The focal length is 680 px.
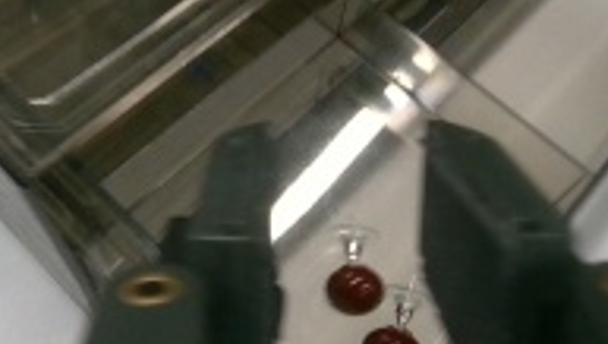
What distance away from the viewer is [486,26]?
0.269m

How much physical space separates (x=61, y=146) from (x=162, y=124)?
0.94 inches

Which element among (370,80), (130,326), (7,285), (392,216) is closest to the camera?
(130,326)

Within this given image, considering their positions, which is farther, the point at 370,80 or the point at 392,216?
the point at 370,80

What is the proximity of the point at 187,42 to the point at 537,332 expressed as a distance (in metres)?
0.078

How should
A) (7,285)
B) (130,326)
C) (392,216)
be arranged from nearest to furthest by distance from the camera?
1. (130,326)
2. (7,285)
3. (392,216)

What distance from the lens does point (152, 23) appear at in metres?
0.125

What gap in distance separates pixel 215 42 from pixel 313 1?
32 millimetres

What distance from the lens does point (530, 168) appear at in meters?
0.239

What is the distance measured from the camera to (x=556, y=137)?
9.72 inches

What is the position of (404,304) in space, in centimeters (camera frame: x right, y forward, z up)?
(3.0, 21.1, -4.0)

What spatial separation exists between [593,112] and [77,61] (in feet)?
0.654

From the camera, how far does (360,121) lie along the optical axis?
9.48 inches

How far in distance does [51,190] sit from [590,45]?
0.227 m

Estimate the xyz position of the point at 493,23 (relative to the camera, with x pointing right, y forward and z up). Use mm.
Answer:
(74, 270, 59)

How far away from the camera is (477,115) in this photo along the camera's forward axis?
0.813ft

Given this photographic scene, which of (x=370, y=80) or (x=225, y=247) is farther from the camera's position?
(x=370, y=80)

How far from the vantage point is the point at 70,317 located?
0.198 meters

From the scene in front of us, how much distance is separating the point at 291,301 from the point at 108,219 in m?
0.101

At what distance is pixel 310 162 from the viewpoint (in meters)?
0.231

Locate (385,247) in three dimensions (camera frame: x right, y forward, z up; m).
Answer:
(0.026, 0.219, -0.024)

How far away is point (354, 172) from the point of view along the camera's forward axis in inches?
9.11
